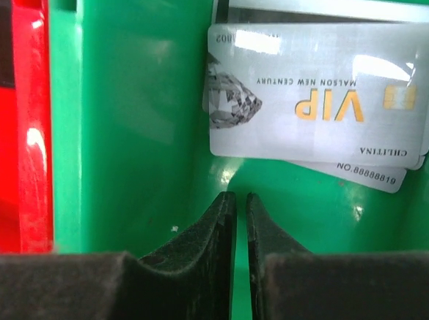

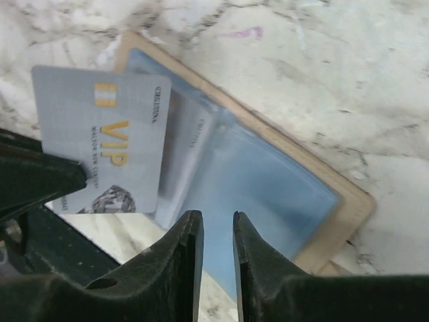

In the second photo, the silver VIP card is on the left.
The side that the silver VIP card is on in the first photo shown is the right.
